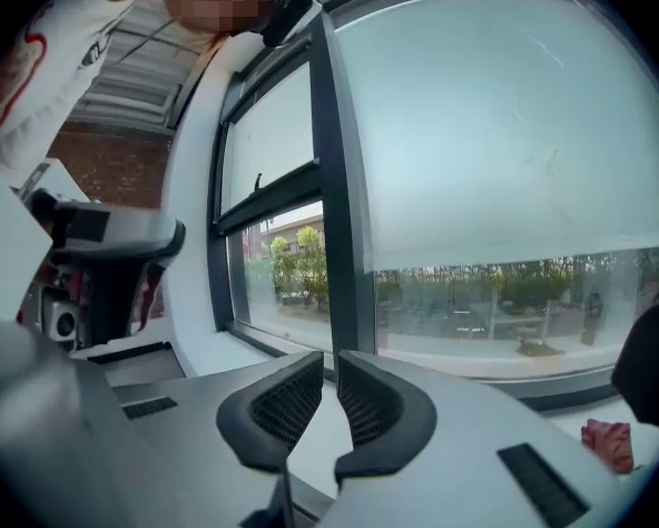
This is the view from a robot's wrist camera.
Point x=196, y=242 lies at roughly 85.4 cm from the camera.
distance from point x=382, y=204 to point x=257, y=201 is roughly 49.7 cm
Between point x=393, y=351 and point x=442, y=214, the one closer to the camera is point x=442, y=214.
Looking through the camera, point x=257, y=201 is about 64.3 cm away.
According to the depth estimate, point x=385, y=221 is 43.5 cm from the camera.
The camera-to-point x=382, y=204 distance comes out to 43.7 cm.
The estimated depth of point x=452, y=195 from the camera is 33.3 cm.
